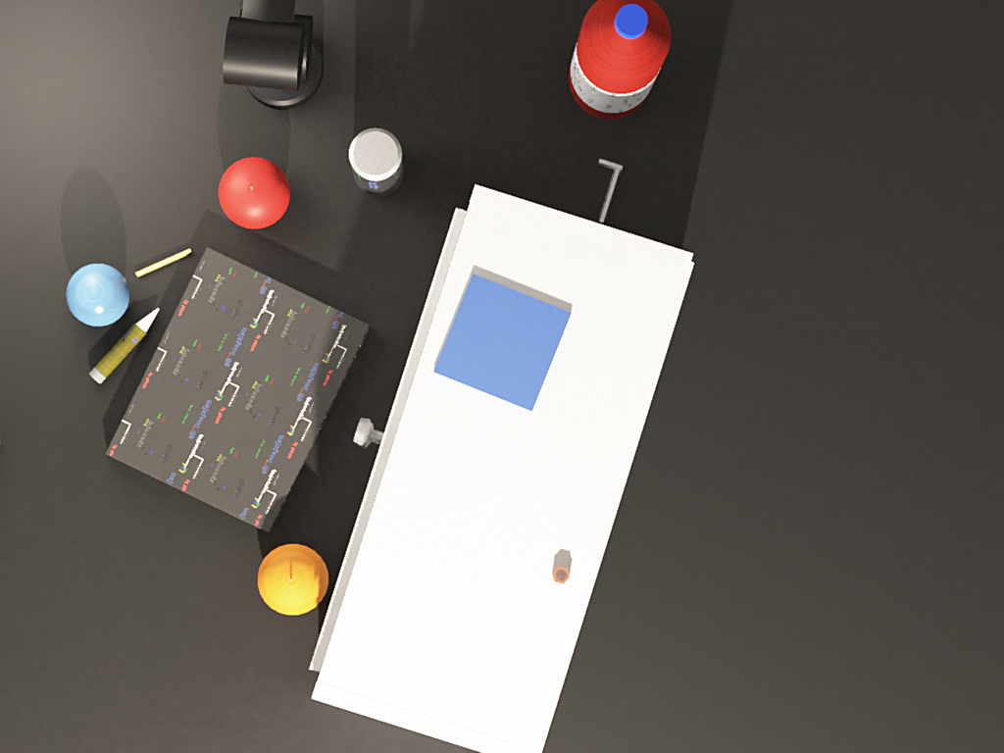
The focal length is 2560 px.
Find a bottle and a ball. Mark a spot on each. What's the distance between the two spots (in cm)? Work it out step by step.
Bottle: at (618, 56), depth ≈ 245.6 cm
Ball: at (97, 294), depth ≈ 262.9 cm
Offset in the image plane ≈ 57.2 cm
Depth offset = 262.9 − 245.6 = 17.3 cm
Straight-line distance = √(offset in the image plane² + depth offset²) = √(57.2² + 17.3²) = 59.8 cm
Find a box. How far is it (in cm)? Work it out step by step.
Pixel: (237, 389)
Opposite edges: (187, 493), (288, 286)
Span in pixels = √((288 − 187)² + (493 − 286)²) = 230 px
Actual span ≈ 24.0 cm
Depth = focal length × actual span ÷ span in pixels = 2560 × 24.0 ÷ 230 = 267.1 cm
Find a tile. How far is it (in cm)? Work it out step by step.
Pixel: (502, 342)
Opposite edges: (482, 392), (522, 293)
Span in pixels = √((522 − 482)² + (392 − 293)²) = 107 px
Actual span ≈ 10.3 cm
Depth = focal length × actual span ÷ span in pixels = 2560 × 10.3 ÷ 107 = 246.4 cm
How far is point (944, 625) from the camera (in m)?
2.69
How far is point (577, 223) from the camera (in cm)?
250.5
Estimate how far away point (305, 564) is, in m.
2.62
